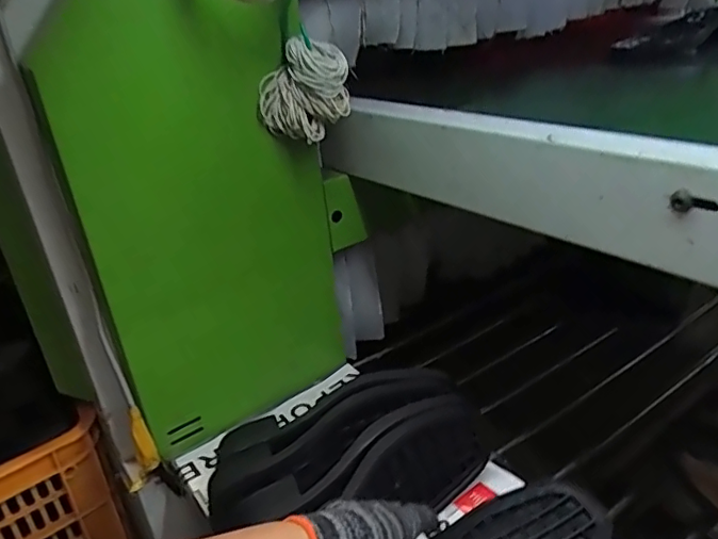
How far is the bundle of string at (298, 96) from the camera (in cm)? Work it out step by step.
Endpoints: (307, 38), (307, 144)
True size ≈ 10.5 cm
Size in pixels = 144 − 38 = 106 px
Focal length ≈ 600 px
Depth = focal length × true size / size in pixels = 600 × 10.5 / 106 = 59.4 cm
